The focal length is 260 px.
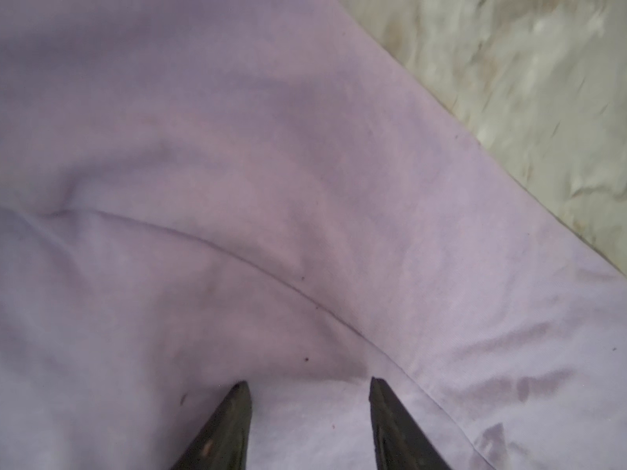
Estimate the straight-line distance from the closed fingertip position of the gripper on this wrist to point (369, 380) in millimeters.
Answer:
32

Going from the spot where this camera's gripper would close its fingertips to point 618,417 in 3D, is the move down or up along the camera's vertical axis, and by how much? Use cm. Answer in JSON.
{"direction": "down", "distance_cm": 5.2}

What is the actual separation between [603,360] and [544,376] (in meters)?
0.050

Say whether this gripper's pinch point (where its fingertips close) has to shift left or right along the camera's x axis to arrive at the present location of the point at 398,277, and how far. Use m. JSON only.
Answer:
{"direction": "right", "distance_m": 0.038}

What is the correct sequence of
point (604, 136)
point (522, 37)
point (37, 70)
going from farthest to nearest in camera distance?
point (604, 136)
point (522, 37)
point (37, 70)

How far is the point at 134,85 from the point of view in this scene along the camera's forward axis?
82mm

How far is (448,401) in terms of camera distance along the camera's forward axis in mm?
123

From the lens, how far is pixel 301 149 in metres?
0.098

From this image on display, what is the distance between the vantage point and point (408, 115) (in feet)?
0.364

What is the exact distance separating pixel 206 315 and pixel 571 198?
186mm

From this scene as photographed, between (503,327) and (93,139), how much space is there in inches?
7.20

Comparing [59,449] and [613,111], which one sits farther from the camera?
[613,111]

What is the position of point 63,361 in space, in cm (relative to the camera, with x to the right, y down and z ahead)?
(-7.7, 3.6, 7.8)

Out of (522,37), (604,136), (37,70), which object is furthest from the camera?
(604,136)

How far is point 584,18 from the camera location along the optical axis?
139mm

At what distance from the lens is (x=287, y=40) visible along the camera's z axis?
0.312 feet

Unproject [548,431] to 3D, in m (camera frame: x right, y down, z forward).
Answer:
(0.132, 0.103, 0.146)

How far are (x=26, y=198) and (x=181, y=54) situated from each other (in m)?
0.060

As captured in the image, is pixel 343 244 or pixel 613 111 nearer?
pixel 343 244

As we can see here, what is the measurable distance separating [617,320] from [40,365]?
278 mm

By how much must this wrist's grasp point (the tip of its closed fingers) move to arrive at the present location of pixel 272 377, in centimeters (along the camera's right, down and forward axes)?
(-1.3, -0.4, 0.6)

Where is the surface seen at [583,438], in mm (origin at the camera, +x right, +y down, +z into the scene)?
(162, 114, 155)

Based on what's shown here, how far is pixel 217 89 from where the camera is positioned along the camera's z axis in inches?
3.50

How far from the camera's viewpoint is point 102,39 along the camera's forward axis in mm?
79

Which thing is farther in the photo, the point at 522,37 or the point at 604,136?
the point at 604,136

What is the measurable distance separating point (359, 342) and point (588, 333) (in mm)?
146

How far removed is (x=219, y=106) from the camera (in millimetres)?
89
